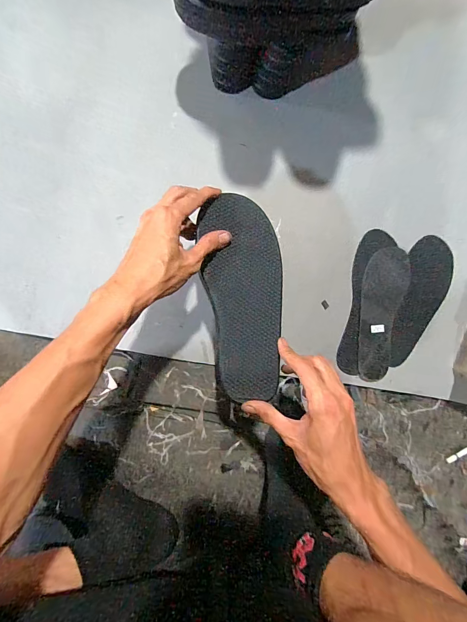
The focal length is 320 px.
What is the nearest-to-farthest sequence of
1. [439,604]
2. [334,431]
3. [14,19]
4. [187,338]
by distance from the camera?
1. [439,604]
2. [334,431]
3. [187,338]
4. [14,19]

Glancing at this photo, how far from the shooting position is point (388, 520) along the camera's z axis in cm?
31.9

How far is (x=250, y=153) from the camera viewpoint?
544 mm

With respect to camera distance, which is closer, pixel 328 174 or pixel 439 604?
pixel 439 604

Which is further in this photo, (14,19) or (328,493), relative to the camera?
(14,19)

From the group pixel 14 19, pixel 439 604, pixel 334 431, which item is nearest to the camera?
pixel 439 604

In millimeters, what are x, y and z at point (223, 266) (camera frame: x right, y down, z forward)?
(-12, -55, 396)

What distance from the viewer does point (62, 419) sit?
280 millimetres

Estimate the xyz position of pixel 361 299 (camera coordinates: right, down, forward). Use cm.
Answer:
(21.6, -2.0, 54.0)

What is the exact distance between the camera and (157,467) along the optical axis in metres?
0.515

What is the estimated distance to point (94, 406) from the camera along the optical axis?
525mm

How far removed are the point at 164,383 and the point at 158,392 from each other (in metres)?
0.017

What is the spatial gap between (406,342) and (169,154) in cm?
51.9

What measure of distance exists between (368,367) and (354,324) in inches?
3.00

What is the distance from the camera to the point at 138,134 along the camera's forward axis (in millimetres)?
545

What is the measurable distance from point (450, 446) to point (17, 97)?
96.1 cm

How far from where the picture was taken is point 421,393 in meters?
0.560

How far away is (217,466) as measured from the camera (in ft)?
1.708

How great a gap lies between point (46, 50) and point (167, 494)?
31.21 inches

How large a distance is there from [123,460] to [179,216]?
397 millimetres

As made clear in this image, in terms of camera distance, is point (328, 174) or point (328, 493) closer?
point (328, 493)

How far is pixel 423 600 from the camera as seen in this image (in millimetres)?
233

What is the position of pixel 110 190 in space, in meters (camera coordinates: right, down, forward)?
(-0.207, -0.203, 0.535)
